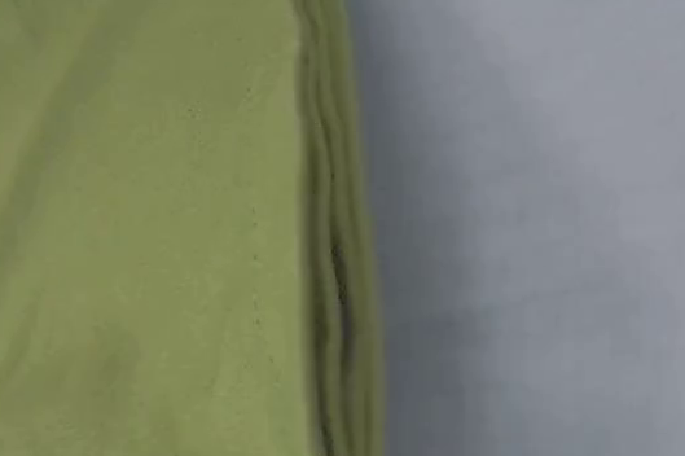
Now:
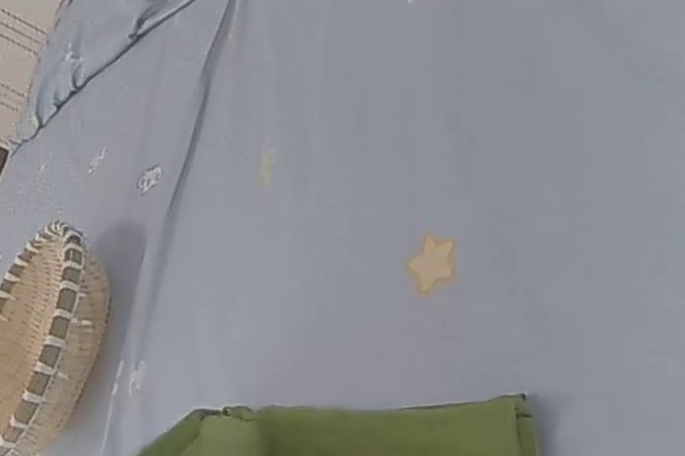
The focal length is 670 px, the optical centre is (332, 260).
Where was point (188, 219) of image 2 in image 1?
out of view
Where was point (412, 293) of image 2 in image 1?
hidden
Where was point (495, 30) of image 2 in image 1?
out of view
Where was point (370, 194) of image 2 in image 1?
out of view
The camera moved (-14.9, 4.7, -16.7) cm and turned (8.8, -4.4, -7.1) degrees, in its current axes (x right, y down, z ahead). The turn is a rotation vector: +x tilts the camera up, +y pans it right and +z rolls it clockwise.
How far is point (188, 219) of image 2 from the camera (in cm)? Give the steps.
Match in image 1: out of view, so can't triangulate
Depth by eye ≈ 63.3 cm
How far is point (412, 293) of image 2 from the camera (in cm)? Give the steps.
Match in image 1: hidden, so can't triangulate
Depth by eye ≈ 39.0 cm
